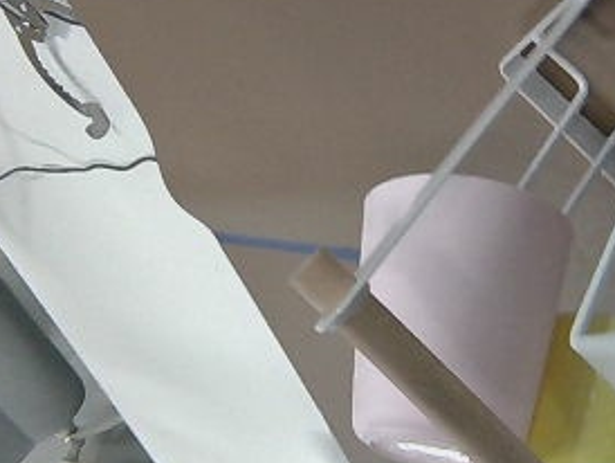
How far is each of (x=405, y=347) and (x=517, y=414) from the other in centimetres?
7.3

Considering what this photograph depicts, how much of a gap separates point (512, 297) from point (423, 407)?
6.9 centimetres

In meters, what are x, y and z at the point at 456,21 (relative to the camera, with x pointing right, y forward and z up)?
(0.063, 0.432, 0.088)

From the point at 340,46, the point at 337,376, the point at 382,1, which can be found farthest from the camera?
the point at 337,376

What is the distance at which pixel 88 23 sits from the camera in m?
0.623

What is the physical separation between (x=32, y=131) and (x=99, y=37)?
18.58 inches

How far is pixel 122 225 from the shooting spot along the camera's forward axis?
3.591 feet

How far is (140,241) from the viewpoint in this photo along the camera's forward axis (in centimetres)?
109.2

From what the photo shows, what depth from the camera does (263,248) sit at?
67.7 centimetres

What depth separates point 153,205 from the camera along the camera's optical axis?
3.333ft

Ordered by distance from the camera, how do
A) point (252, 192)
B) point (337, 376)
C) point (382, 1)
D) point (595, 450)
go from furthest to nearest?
point (337, 376)
point (252, 192)
point (382, 1)
point (595, 450)

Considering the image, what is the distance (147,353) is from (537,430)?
3.301 ft

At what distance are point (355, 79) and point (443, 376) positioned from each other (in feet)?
0.798

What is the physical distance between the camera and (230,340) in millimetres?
1119

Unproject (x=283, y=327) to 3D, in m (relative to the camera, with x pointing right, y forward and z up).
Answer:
(-0.016, 0.734, -0.066)

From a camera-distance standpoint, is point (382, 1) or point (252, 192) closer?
point (382, 1)

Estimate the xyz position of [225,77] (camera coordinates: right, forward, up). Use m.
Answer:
(-0.045, 0.570, 0.085)

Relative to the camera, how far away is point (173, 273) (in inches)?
42.98

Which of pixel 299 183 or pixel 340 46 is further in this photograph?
pixel 299 183

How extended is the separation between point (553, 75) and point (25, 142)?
2.603ft

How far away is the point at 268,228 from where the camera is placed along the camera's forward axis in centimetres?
65.5

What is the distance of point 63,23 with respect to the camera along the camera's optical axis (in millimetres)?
877
